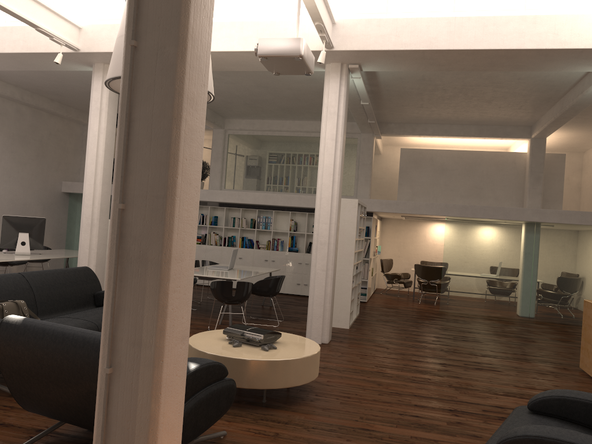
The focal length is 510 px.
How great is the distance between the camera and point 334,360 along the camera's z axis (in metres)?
7.98

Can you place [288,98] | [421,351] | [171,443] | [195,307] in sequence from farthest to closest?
[288,98] > [195,307] > [421,351] > [171,443]

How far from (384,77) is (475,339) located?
5.77 m

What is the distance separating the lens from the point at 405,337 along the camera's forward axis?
1021 cm

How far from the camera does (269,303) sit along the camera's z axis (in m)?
13.3

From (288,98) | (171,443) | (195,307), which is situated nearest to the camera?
(171,443)

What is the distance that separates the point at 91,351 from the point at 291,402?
2.88 m

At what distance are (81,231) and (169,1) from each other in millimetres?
8251

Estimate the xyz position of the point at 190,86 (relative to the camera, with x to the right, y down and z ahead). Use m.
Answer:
(-0.63, -0.80, 3.04)

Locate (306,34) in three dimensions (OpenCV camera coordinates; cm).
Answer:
(18, -312, 856)

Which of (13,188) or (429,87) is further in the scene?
(13,188)

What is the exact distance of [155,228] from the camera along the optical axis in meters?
2.94

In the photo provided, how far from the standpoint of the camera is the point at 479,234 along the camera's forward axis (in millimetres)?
14126

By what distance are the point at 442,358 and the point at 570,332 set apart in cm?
546

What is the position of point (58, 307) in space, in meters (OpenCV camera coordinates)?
(-3.43, 1.24, 7.39)

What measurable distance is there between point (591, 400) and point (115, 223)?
12.7 feet

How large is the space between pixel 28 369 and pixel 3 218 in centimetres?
886

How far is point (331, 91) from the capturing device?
30.0ft

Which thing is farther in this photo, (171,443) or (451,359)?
(451,359)

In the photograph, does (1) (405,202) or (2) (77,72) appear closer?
(2) (77,72)

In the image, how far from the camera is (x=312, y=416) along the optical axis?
5.52 metres

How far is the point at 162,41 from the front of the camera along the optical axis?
296 centimetres

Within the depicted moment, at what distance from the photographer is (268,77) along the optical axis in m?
11.5
